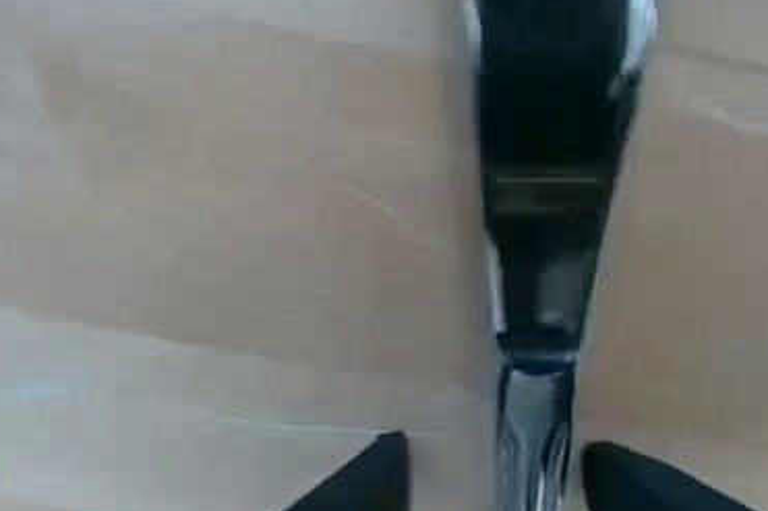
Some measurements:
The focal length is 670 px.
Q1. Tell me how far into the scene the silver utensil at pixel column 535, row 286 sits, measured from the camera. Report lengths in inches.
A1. about 3.3 in

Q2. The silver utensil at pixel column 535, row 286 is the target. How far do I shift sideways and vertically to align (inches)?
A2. 0.0 in to the right, then 1.3 in up

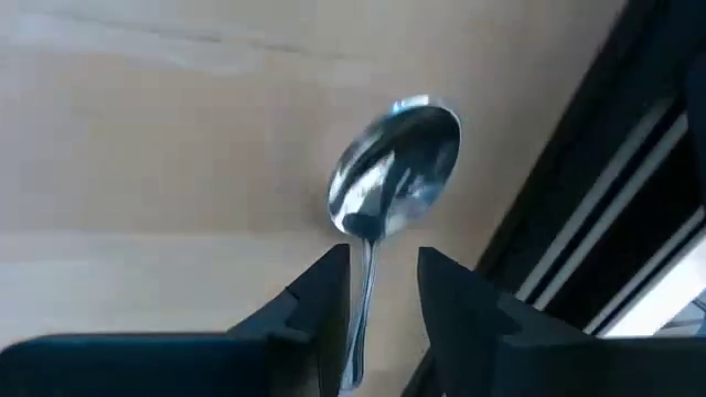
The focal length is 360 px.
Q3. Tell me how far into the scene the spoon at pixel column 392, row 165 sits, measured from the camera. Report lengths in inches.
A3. about 4.1 in

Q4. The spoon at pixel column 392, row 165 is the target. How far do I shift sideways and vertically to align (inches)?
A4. 0.0 in to the right, then 1.1 in up

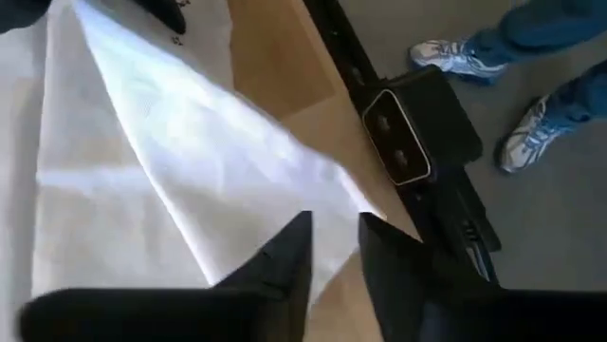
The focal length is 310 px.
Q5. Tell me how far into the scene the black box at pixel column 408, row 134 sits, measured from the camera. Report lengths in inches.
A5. about 5.0 in

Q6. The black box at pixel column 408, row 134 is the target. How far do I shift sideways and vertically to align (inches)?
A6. 1.3 in to the right, then 1.1 in up

